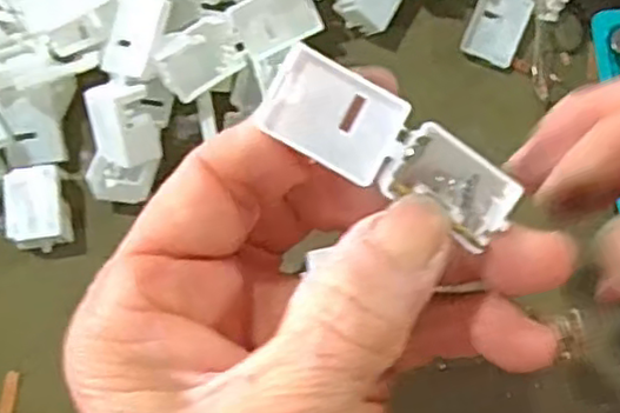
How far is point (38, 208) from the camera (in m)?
0.251
